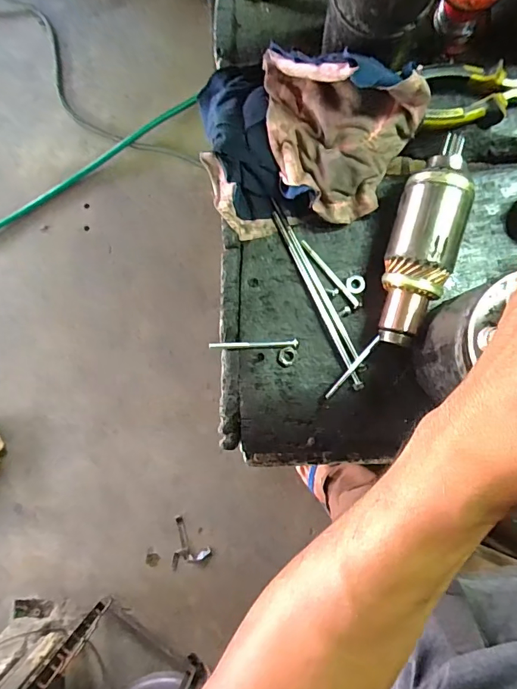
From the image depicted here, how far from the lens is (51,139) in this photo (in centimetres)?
133.7

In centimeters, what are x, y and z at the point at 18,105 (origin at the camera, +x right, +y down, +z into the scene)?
(-72.4, -72.2, 132.1)

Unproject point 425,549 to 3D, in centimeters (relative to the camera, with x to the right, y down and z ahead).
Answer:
(6.9, 8.4, 18.0)

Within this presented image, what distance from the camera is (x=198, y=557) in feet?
3.963

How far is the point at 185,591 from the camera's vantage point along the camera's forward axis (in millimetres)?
1237

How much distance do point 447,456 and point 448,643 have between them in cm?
27.2

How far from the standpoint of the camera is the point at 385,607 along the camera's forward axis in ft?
0.638

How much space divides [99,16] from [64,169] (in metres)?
0.525

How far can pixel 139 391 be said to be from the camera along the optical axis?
4.267 feet

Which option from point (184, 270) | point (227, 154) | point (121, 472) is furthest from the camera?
point (184, 270)

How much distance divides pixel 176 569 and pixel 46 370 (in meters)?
0.670

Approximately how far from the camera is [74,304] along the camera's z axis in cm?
129.4

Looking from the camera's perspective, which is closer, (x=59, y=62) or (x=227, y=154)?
(x=227, y=154)

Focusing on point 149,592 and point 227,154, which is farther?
point 149,592

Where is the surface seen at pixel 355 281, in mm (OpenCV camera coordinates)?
(91, -59, 412)

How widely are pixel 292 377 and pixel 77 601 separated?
1200mm

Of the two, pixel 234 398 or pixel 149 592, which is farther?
pixel 149 592

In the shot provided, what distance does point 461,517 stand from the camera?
0.546 ft

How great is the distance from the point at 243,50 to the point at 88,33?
1.309 m

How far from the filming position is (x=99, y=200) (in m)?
1.313

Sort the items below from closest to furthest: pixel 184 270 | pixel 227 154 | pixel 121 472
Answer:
pixel 227 154, pixel 121 472, pixel 184 270

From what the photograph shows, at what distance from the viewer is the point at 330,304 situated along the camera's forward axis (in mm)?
412

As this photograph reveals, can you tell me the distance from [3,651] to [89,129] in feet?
4.778
